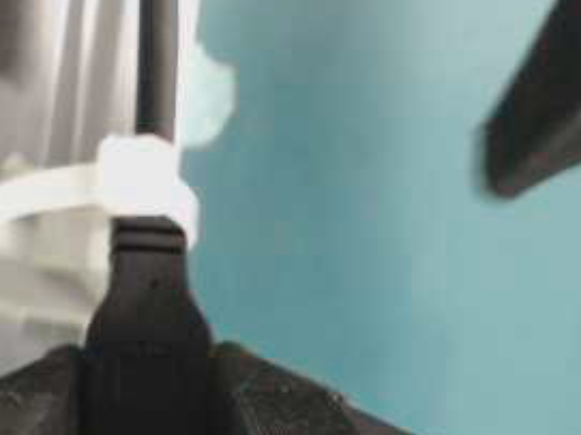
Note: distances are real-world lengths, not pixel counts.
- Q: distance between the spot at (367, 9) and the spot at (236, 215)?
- 4.4 centimetres
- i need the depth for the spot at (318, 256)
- 22.3 centimetres
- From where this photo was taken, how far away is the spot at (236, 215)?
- 22.2 centimetres
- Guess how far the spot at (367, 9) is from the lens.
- 23.8 centimetres
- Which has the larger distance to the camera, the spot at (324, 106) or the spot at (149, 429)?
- The spot at (324, 106)
